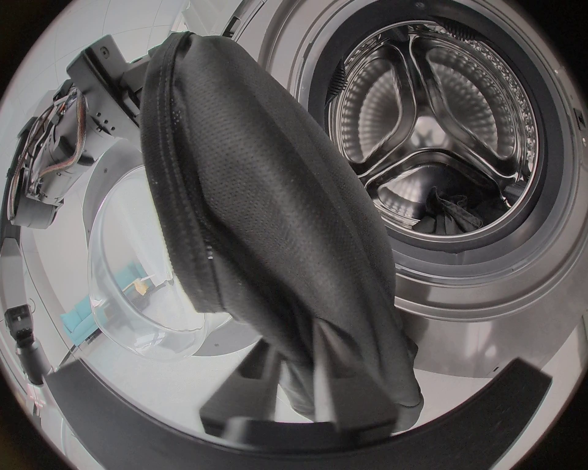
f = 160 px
1. Estimate the camera's range to the spot at pixel (320,116). Answer in inches. Use a full sentence.
The camera is separated from the spot at pixel (320,116) by 7.2 inches.
2. Checking: how far is the spot at pixel (397,247) from my camera right now (inches)? Use a full sentence.
Measured from the camera, the spot at pixel (397,247) is 7.6 inches away.
3. For this photo, is the spot at pixel (432,265) or the spot at pixel (413,110) closer to the camera? Use a full sentence.
In this photo, of the spot at pixel (432,265) and the spot at pixel (413,110), the one closer to the camera is the spot at pixel (432,265).
4. Distance of the spot at pixel (405,151) from the lens (inches)? Use a full sentence.
In this image, the depth of the spot at pixel (405,151) is roughly 12.3 inches.
5. The spot at pixel (430,206) is how far from the camera (inches)? Use a full sentence.
From where the picture was taken, the spot at pixel (430,206) is about 11.2 inches away.
6. From where this photo was taken, how far away is the spot at pixel (416,149) (inches)? Use a full sentence.
The depth of the spot at pixel (416,149) is 11.5 inches.
7. Not the pixel distance, the real one: how far is the spot at pixel (413,110) from the spot at pixel (320,116) (inches)? Use a full sentence.
Between the spot at pixel (413,110) and the spot at pixel (320,116), the distance is 10.4 inches.
